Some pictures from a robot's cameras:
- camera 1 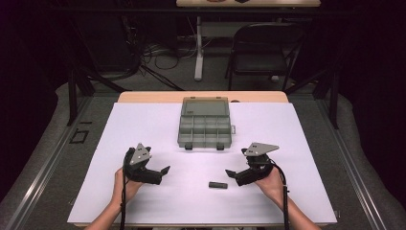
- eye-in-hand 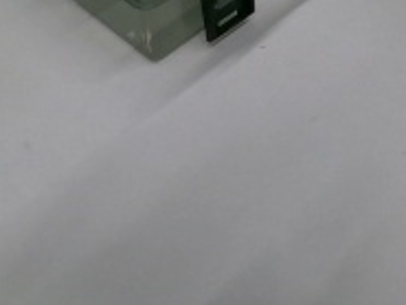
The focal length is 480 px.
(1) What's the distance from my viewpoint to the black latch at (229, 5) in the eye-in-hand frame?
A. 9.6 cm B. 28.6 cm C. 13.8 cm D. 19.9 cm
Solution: D. 19.9 cm
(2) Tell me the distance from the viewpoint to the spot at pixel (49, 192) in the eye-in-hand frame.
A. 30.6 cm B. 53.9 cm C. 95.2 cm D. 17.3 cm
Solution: D. 17.3 cm
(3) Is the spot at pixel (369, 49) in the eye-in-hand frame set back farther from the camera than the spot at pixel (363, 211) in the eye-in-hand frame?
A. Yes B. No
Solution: A. Yes
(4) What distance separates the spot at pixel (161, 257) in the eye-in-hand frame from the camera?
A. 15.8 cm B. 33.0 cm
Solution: A. 15.8 cm
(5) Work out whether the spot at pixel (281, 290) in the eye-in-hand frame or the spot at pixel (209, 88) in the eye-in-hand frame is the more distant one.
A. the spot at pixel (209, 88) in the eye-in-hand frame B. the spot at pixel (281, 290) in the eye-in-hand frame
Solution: A. the spot at pixel (209, 88) in the eye-in-hand frame
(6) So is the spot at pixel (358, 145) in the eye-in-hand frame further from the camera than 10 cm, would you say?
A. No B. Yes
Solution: B. Yes
